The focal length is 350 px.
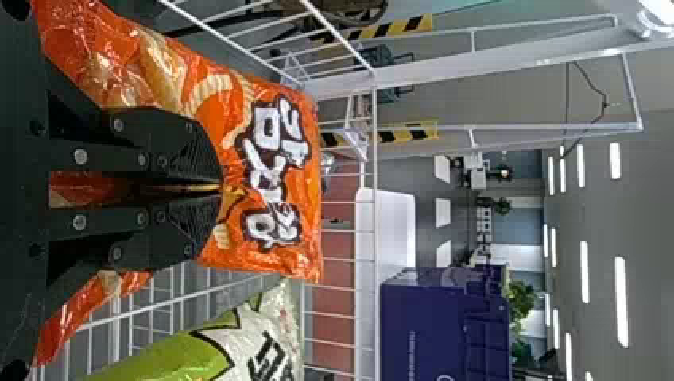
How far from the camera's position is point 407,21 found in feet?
6.846

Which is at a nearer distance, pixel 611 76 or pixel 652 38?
pixel 652 38

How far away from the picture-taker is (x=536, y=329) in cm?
1001.8

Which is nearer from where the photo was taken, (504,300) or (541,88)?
(504,300)

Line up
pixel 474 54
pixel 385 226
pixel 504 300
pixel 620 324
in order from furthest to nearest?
pixel 620 324 > pixel 385 226 > pixel 504 300 > pixel 474 54

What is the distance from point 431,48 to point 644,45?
6.136 feet

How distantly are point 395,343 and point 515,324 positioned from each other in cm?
879.8

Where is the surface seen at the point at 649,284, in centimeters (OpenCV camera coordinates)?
(366.0, 112.6, 399.9)

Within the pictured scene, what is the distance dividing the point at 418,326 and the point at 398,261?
0.884 feet

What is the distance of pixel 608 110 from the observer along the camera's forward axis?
1579mm

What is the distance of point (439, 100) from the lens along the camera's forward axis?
192.4 cm

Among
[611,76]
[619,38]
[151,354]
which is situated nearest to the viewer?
[151,354]

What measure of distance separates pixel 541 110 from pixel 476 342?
1.355 metres

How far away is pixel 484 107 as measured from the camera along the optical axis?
1831 mm

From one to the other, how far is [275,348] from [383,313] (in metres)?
0.738

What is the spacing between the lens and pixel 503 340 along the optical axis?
809 mm

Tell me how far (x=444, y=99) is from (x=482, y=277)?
125.5 cm

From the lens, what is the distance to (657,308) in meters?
3.842

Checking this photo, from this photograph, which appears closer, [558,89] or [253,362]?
[253,362]

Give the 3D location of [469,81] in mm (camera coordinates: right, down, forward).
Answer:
(715, -581, 1851)

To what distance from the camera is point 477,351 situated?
836mm

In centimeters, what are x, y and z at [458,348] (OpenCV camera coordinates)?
(30.4, 40.0, 85.6)

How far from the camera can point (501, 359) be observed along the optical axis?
813 millimetres
